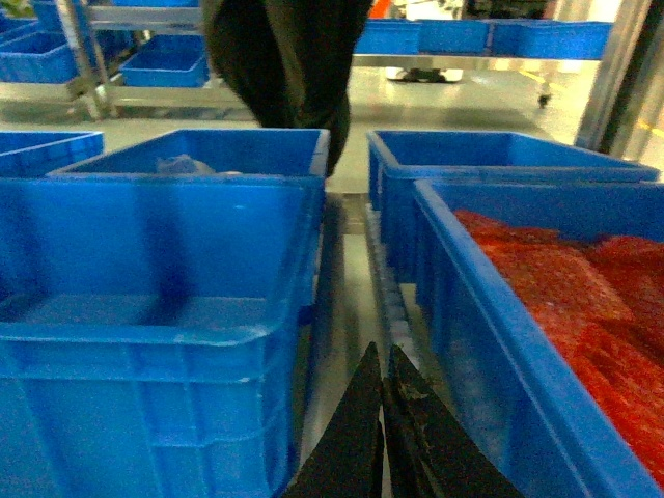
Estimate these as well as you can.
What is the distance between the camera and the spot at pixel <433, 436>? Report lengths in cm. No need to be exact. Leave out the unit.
7

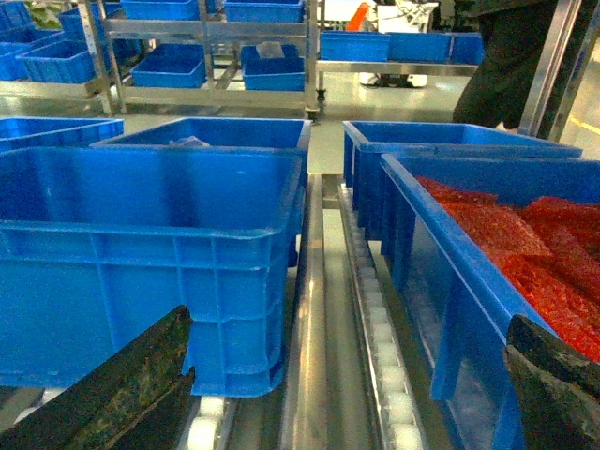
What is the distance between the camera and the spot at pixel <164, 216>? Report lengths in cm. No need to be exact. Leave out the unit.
61

